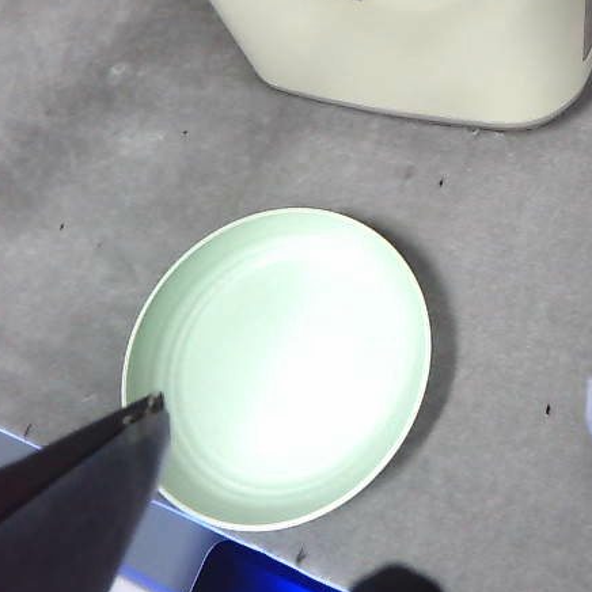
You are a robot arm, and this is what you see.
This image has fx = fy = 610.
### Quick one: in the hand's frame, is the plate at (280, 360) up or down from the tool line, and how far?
4.3 in down

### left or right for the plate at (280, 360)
left

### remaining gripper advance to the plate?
9.1 in

